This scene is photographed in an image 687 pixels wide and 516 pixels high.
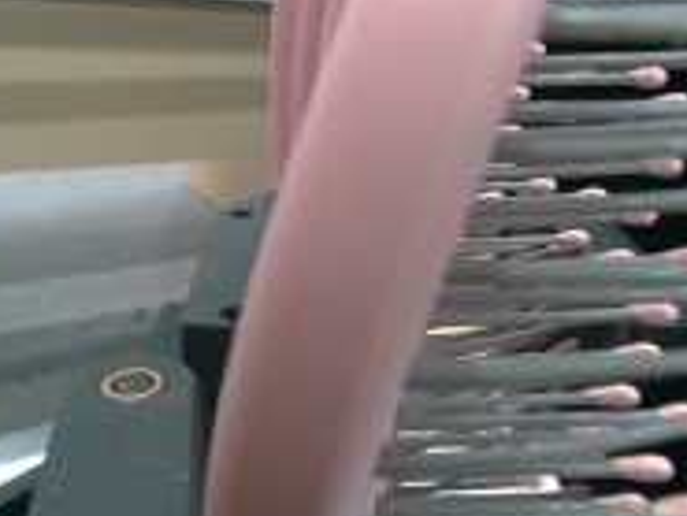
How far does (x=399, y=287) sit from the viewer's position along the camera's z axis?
1.86 inches

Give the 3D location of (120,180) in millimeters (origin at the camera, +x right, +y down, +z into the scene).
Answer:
(-644, -225, 2311)

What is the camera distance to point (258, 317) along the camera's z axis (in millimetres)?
49

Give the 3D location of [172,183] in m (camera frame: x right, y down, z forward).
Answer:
(-0.505, -0.219, 2.368)

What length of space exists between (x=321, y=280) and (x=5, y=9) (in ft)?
4.818

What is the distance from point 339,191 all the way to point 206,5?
1620 mm

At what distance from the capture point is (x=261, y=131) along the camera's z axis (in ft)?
5.922

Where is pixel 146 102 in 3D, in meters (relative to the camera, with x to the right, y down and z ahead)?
(-0.392, -0.310, 1.589)

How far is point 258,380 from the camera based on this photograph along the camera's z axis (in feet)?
0.161

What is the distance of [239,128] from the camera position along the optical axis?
1.764 m

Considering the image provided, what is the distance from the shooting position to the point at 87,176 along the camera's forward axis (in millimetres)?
2284

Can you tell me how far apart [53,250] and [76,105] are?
513 mm

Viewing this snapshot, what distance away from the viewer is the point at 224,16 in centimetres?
160.5

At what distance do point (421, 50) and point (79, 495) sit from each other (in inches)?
1.67

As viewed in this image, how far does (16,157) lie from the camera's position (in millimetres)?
1473

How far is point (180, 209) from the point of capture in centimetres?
221.4
